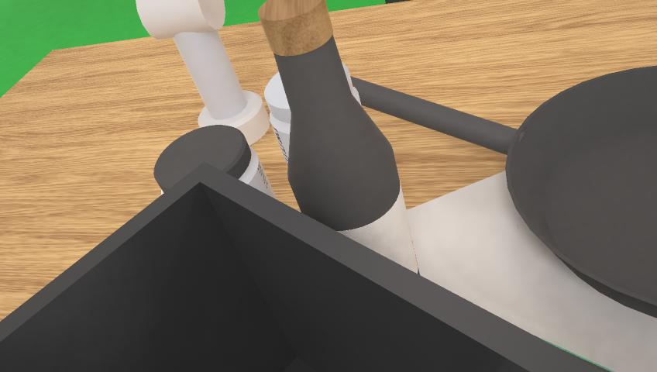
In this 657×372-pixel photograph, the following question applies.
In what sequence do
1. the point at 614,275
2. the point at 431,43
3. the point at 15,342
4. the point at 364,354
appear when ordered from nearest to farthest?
1. the point at 15,342
2. the point at 364,354
3. the point at 614,275
4. the point at 431,43

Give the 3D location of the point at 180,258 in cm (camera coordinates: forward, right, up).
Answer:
(26.4, -7.4, -3.6)

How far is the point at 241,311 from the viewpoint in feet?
1.02

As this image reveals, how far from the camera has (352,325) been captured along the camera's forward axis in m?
0.24

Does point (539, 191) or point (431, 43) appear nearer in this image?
point (539, 191)

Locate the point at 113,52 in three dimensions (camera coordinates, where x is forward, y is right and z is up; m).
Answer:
(0.859, -0.348, 0.216)

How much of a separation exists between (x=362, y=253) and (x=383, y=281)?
1.6 centimetres

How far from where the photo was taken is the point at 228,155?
1.182 feet

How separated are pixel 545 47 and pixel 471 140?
211 millimetres

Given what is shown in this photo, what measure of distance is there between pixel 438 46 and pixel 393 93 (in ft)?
0.65

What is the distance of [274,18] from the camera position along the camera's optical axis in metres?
0.23

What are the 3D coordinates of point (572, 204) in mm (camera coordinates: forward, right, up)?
(401, 184, -14)

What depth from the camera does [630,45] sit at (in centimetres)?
53.4

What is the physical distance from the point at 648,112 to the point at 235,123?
0.38 meters

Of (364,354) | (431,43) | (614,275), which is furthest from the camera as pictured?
(431,43)

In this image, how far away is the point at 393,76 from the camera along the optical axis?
600 millimetres

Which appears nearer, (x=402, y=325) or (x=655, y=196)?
(x=402, y=325)

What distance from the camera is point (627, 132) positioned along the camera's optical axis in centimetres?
44.2

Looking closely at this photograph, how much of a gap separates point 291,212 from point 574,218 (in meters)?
0.26

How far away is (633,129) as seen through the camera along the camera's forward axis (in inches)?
17.41

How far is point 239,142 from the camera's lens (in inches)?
14.51

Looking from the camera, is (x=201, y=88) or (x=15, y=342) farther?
(x=201, y=88)

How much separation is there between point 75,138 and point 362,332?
0.57 metres
